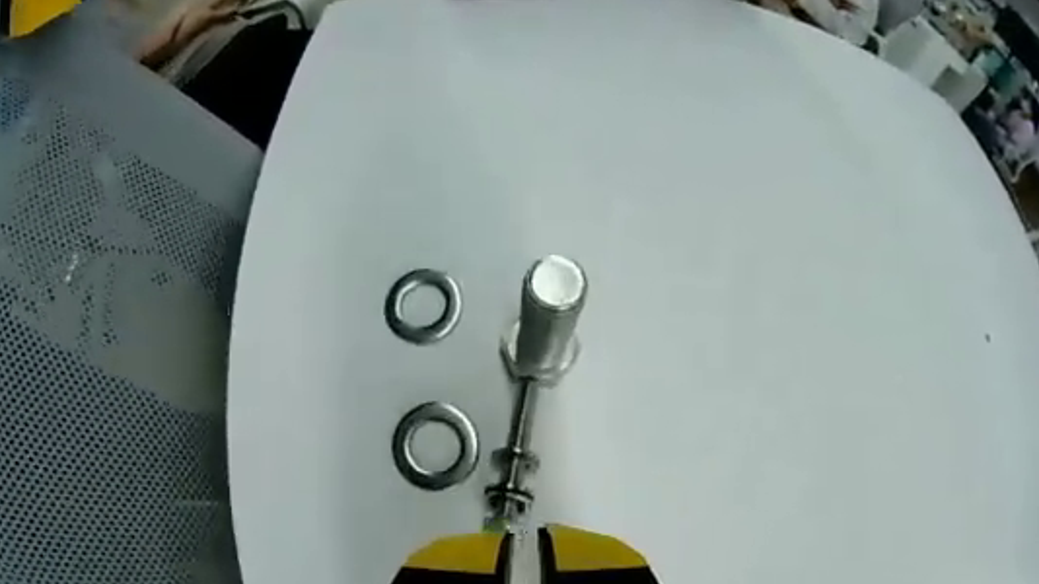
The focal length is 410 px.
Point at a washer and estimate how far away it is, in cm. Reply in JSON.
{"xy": [436, 413], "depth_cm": 17.3}
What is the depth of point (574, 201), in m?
0.210
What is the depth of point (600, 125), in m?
0.230
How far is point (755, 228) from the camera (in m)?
0.209
